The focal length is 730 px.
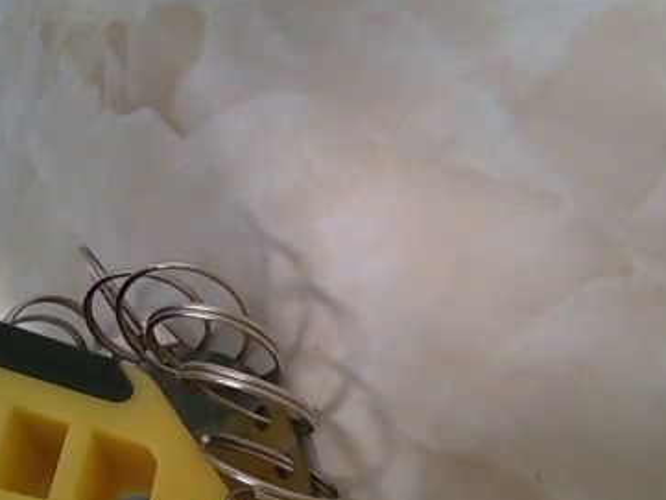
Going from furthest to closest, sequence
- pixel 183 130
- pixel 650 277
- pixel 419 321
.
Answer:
pixel 183 130, pixel 419 321, pixel 650 277

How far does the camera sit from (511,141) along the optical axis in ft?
0.321

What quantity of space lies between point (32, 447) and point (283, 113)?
6.8 centimetres

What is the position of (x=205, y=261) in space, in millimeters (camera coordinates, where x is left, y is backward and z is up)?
(24, -139, -2)

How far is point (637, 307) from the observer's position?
0.272 ft

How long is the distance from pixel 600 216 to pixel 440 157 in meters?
0.026

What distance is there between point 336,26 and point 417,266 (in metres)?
0.045

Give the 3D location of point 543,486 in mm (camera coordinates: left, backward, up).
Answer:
(-26, -87, -29)

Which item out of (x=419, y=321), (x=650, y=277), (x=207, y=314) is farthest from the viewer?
(x=207, y=314)

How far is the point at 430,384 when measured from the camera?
0.101 meters

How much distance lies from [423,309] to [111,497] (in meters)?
0.053

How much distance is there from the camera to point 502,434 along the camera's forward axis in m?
0.092

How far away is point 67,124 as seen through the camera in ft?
0.603

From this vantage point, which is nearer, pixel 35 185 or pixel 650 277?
pixel 650 277

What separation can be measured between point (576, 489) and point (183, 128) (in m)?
0.103

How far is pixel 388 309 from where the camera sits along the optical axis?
0.108 meters

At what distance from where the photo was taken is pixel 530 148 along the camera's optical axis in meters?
0.096

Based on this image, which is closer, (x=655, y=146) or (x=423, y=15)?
(x=655, y=146)

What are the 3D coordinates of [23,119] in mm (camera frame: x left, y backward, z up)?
(83, -201, 35)

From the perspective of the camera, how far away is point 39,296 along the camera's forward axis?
0.182 m

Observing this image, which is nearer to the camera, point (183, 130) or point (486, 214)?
point (486, 214)

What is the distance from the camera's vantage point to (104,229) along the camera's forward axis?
16.6cm

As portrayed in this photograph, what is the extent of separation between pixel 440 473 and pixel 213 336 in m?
0.054
